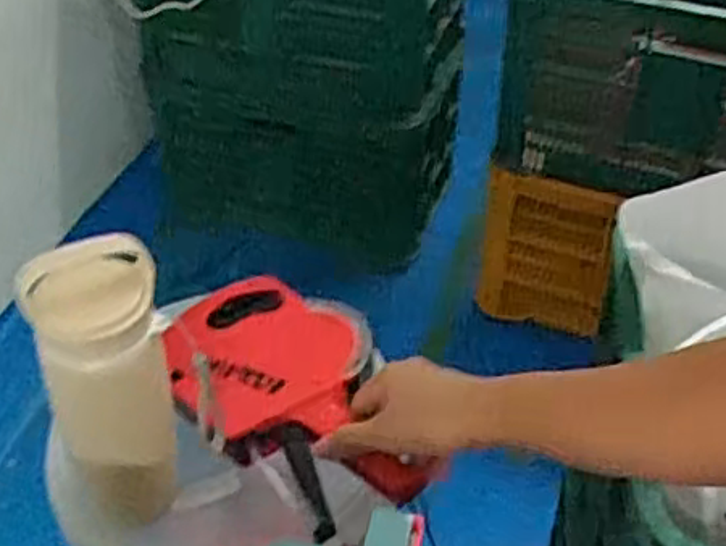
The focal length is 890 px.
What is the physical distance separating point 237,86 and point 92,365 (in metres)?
0.992

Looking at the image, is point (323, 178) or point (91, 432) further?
point (323, 178)

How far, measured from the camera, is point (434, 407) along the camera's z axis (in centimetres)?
55.2

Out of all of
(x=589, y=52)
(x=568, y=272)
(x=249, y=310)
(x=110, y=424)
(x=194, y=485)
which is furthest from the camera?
(x=568, y=272)

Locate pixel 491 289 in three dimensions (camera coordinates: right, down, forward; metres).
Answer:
(0.205, 0.027, 1.427)

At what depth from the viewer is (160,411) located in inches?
21.50

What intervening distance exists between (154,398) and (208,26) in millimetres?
915

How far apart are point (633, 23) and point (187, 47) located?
64.5 cm

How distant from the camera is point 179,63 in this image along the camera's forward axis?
4.563ft

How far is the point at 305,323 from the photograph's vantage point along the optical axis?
674 millimetres

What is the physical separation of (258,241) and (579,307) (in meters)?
0.623

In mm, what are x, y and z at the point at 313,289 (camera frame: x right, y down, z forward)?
(-96, 33, 1746)

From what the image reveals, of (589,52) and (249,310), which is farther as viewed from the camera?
(589,52)

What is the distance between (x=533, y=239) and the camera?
4.481 ft

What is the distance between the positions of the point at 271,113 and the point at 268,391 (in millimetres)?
985

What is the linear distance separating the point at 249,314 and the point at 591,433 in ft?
0.961

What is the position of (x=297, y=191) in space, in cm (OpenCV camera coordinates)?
(-12.3, -15.4, 169.6)

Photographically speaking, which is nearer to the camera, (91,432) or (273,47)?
(91,432)

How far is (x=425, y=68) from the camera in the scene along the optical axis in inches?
62.58

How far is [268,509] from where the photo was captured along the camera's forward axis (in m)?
0.626

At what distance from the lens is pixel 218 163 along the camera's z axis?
1593 millimetres

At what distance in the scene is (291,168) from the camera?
1641 millimetres

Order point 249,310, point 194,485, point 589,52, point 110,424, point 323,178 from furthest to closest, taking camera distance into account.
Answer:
1. point 323,178
2. point 589,52
3. point 249,310
4. point 194,485
5. point 110,424
